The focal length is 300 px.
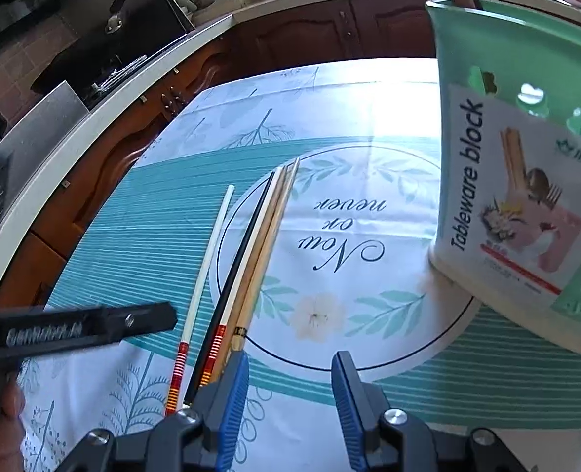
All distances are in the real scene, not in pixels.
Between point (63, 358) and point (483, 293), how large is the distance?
35.0 centimetres

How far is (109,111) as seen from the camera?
1.441 ft

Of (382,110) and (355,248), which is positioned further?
(382,110)

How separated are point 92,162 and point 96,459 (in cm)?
51.2

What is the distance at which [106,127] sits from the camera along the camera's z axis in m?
0.440

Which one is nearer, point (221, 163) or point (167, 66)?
point (221, 163)

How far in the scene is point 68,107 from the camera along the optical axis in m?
0.401

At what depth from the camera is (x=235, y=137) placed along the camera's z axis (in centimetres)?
34.7

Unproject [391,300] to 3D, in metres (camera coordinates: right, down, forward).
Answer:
(0.057, 0.035, 0.161)

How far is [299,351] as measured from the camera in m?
0.159

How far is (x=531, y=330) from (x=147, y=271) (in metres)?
0.286

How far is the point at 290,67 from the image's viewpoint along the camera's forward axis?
0.849 metres

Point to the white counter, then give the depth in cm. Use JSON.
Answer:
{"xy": [100, 108], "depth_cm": 42.1}

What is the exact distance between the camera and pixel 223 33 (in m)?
0.718

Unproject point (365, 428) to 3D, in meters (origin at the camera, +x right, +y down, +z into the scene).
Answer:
(0.020, 0.050, 0.066)

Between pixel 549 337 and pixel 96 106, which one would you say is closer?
pixel 549 337

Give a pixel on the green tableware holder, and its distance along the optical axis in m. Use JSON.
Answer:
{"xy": [535, 163], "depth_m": 0.075}

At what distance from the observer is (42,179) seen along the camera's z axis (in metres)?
0.337

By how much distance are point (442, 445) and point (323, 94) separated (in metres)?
0.381
